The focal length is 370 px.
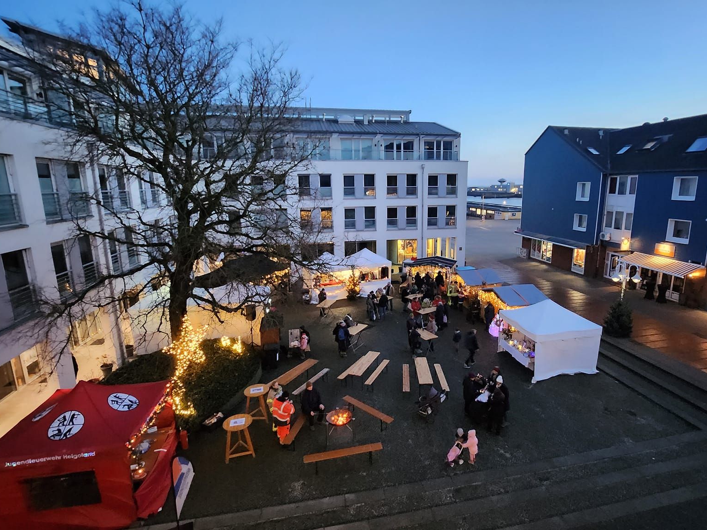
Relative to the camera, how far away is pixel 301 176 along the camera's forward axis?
81.3 feet

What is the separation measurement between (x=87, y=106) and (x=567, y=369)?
49.0 feet

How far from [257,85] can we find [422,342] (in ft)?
34.9

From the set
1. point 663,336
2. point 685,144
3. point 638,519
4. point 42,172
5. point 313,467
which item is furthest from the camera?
point 685,144

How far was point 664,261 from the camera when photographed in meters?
18.3

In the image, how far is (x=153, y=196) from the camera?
19.7 metres

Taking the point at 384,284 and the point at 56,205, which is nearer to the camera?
the point at 56,205

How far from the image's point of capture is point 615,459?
7753mm

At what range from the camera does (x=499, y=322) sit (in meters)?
14.5

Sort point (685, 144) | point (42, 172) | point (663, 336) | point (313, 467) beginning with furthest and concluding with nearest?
point (685, 144) > point (663, 336) > point (42, 172) > point (313, 467)

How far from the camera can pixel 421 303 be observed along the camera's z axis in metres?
18.2

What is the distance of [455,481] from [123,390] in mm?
7013

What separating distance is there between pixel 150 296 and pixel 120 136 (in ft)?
22.5

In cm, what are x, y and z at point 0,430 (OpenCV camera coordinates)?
(-876, 416, 1035)

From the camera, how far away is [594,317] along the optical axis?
16398 mm

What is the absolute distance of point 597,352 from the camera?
11.3 metres

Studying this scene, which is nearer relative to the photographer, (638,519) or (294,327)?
(638,519)

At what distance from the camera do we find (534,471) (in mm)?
7600

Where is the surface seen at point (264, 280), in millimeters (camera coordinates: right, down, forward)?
(-3025, 545, 13424)

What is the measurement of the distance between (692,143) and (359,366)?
21912mm

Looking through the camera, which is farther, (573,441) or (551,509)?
(573,441)

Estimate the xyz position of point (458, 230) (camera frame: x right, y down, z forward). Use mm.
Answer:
(7986, -2557, 27287)

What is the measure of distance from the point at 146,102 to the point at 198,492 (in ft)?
28.4
